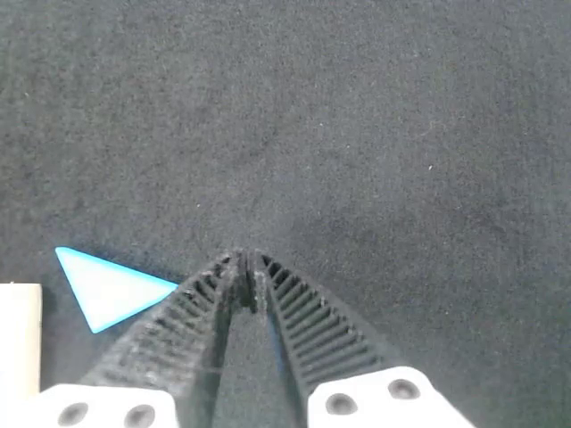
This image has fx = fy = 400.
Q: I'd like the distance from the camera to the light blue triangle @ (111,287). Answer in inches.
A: 5.9 in
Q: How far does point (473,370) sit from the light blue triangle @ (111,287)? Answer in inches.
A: 5.5 in
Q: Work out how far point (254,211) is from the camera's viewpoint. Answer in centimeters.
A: 16.0 cm
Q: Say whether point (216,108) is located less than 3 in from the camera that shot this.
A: no
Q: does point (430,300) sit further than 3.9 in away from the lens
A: yes
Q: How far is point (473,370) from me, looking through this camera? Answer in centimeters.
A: 15.6 cm
